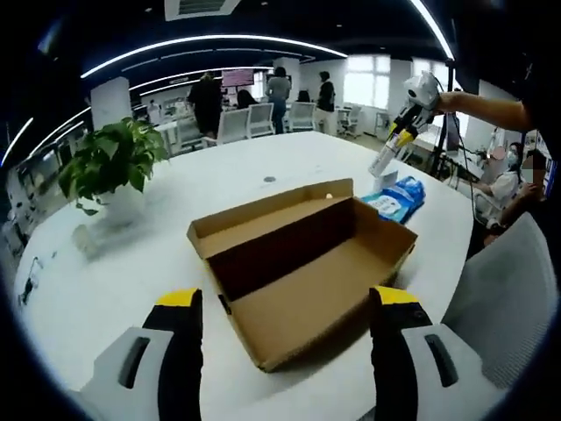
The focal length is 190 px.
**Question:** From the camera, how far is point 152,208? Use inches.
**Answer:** Maybe 18.3 inches.

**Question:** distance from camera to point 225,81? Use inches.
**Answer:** Looks like 104.0 inches.

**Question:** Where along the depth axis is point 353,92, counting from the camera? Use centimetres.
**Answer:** Approximately 461.7 centimetres.

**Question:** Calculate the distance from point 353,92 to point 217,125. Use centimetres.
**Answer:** I'd say 441.1 centimetres.

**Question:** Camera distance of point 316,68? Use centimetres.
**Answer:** It's about 525.9 centimetres away.

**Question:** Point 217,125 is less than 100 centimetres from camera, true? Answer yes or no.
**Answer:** No

